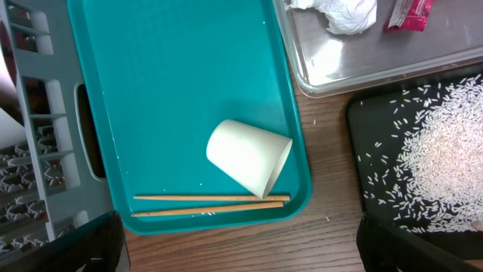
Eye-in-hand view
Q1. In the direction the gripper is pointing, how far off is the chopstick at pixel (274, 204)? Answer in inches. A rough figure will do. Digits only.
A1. 7

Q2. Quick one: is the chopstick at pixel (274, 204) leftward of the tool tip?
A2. No

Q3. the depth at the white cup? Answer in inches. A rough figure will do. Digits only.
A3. 11

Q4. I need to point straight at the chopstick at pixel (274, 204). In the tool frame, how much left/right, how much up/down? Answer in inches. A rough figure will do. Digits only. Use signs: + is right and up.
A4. (2, -6)

